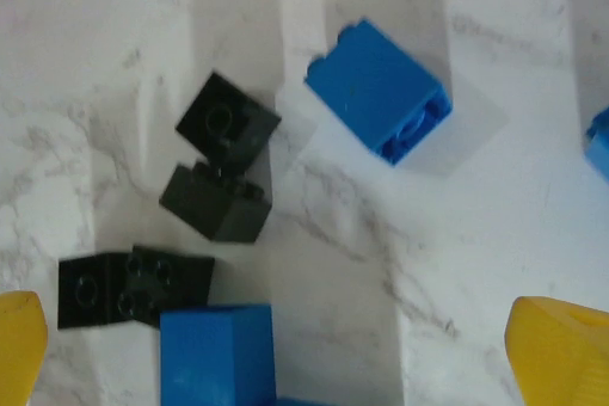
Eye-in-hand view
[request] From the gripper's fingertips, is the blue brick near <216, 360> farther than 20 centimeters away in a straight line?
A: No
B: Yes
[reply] A
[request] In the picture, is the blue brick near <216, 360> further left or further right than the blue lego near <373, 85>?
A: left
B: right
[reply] A
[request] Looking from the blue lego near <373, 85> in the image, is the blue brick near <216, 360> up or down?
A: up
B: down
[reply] B
